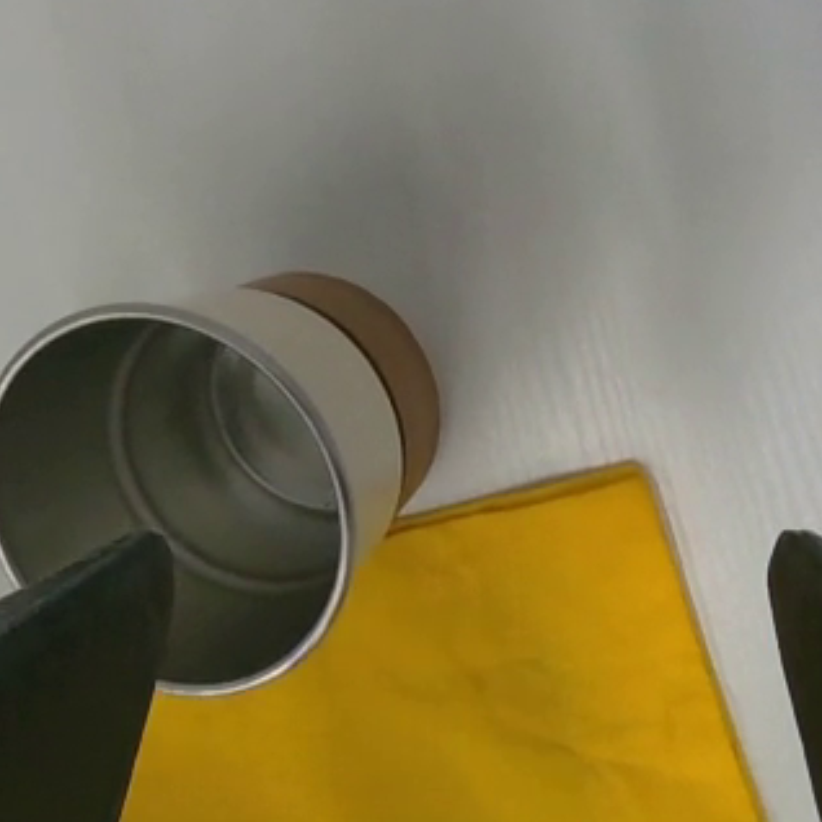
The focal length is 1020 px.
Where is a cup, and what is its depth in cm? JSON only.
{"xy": [254, 425], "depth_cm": 26.7}
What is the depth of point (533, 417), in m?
0.250
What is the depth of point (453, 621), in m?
0.270
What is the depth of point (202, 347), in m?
0.255
